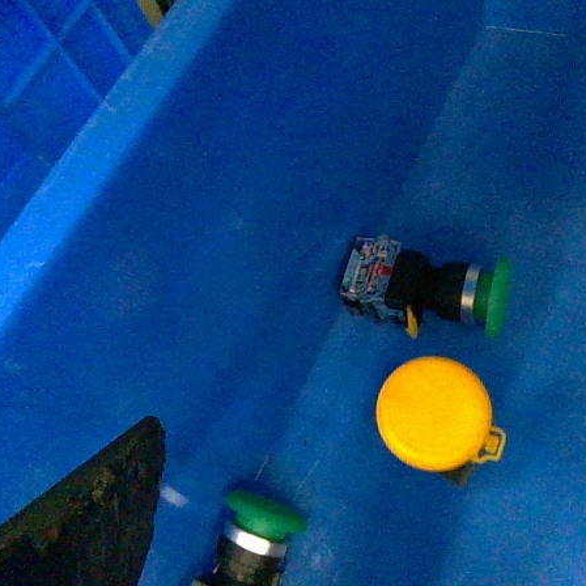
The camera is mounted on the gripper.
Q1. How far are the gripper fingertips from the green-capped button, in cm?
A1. 15.6

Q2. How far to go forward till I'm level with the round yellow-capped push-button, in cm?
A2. 7.5

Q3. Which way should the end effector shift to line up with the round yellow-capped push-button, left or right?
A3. right

